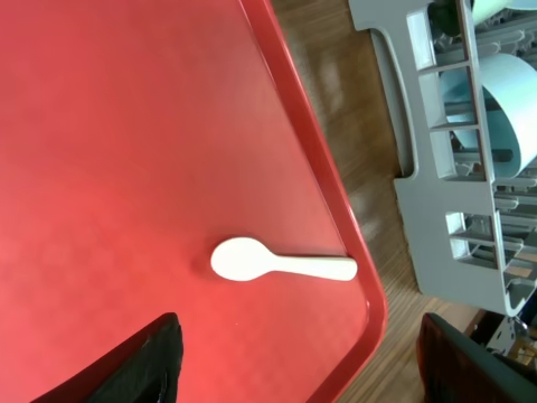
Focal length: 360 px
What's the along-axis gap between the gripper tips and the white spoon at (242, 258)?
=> 15.6 centimetres
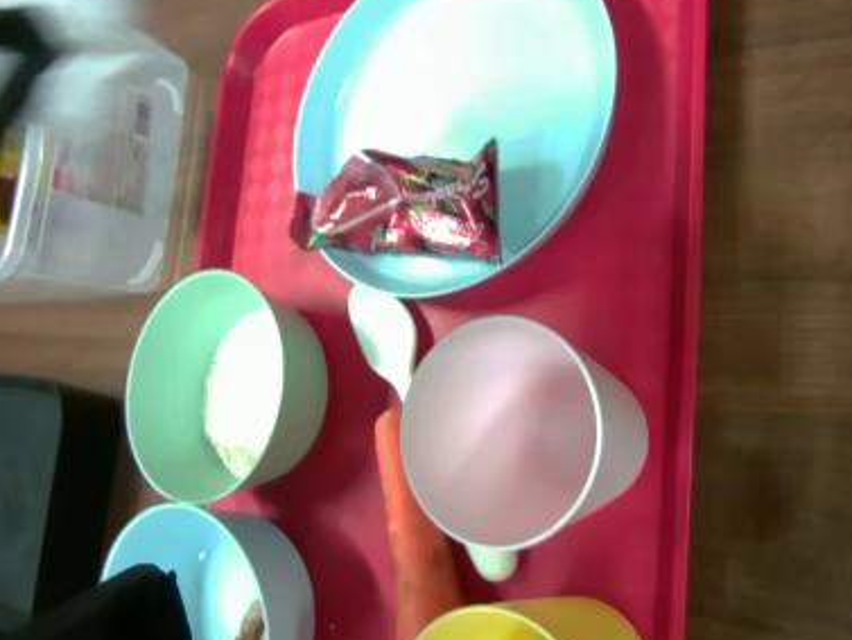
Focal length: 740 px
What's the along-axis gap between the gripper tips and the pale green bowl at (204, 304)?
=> 30.9 centimetres
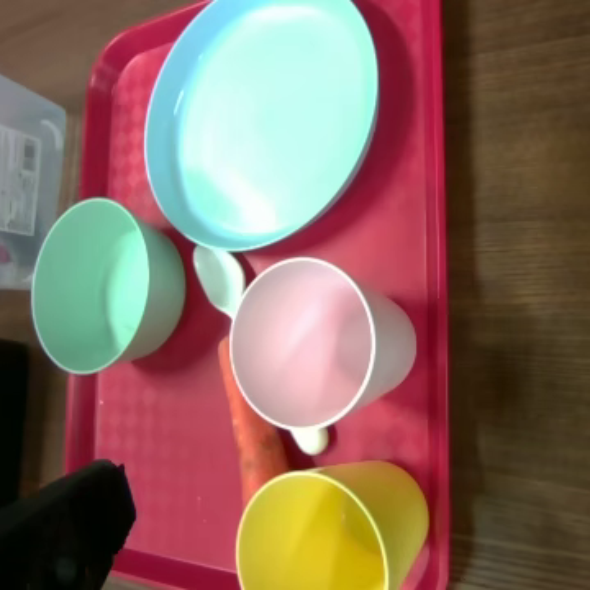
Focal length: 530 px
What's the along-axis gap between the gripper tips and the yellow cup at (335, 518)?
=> 14.4 centimetres
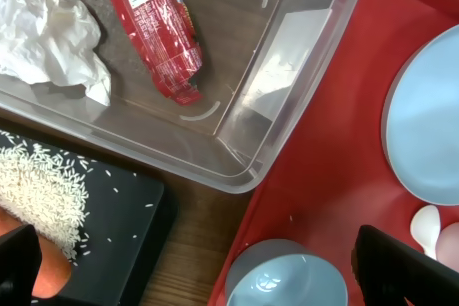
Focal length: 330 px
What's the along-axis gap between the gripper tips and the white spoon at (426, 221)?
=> 20.0 centimetres
